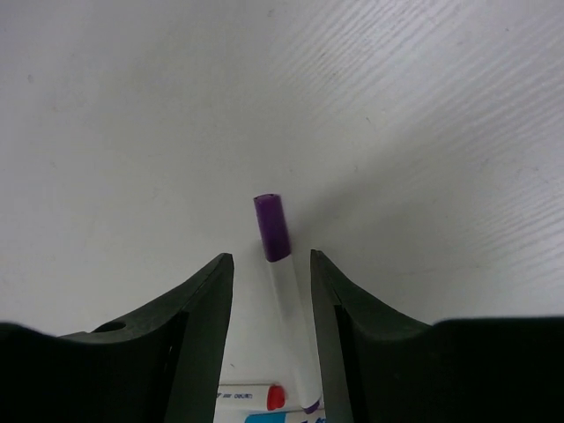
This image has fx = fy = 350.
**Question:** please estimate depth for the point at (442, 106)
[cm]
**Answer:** 13.1 centimeters

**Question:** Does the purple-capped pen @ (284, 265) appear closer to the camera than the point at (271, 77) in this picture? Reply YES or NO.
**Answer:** NO

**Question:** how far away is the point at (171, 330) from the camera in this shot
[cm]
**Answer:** 7.2 centimeters

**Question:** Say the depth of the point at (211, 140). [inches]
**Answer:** 6.6 inches

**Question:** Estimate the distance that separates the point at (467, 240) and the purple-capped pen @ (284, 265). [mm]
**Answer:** 83 millimeters

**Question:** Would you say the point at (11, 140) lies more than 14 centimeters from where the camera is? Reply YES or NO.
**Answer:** YES

